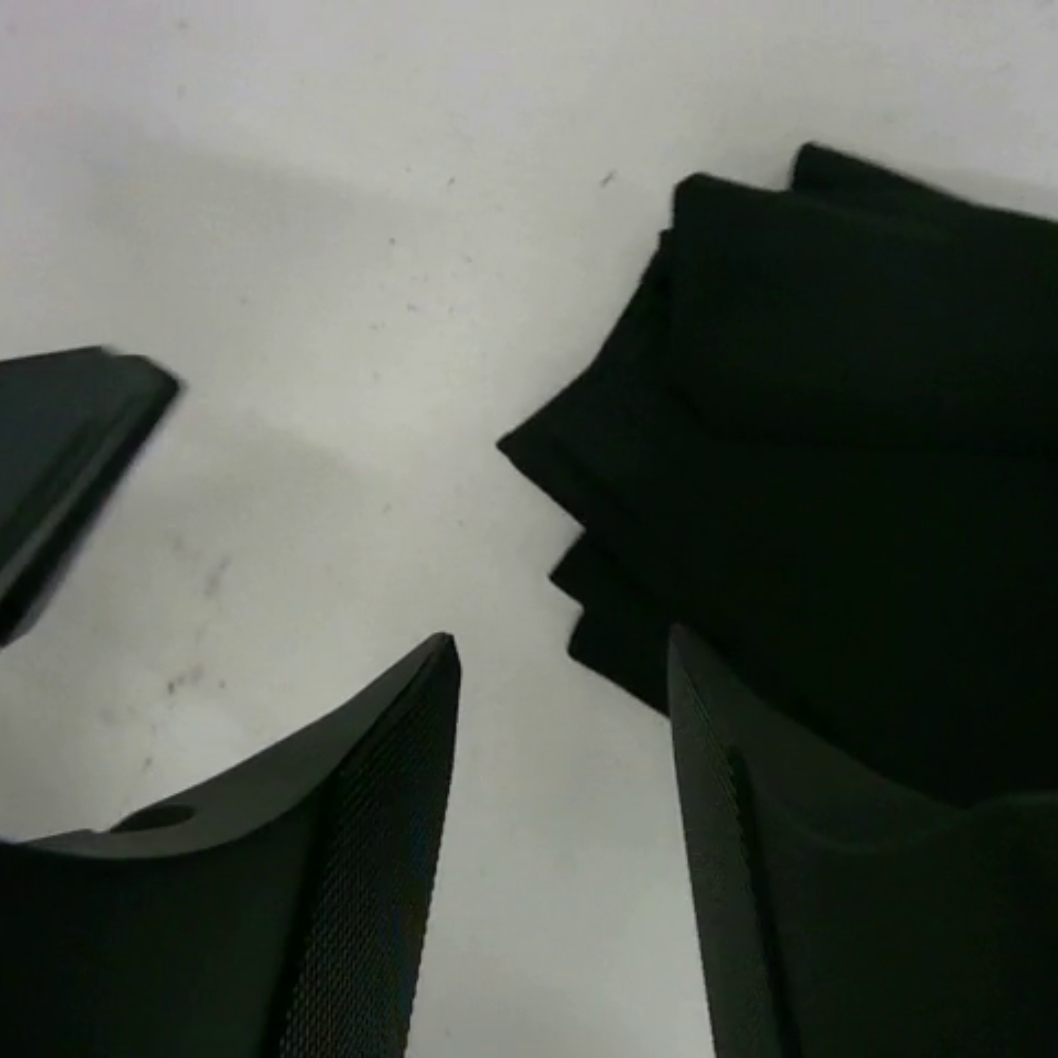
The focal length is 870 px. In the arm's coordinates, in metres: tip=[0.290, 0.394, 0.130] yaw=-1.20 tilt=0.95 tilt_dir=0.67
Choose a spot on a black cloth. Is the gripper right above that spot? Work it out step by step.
Black cloth: at (942, 452)
Going straight down, the gripper lands at: (718, 608)
Error right in the picture: about 0.061 m
Error up in the picture: about 0.041 m
Picture right, in the arm's axes = (cos(yaw), sin(yaw)) = (cos(-1.20), sin(-1.20)) = (0.362, -0.932)
Picture up, in the arm's axes = (-sin(yaw), cos(yaw)) = (0.932, 0.362)
Move = error right * picture right + error up * picture up = 0.061 * (0.362, -0.932) + 0.041 * (0.932, 0.362) = (0.060, -0.042) m
New position = tip + move = (0.290, 0.394) + (0.060, -0.042) = (0.350, 0.352) m
Distance to move = sqrt(0.060^2 + (-0.042)^2) = 0.073 m
Lined up (within 0.02 m)? 0.073 >= 0.02, so no
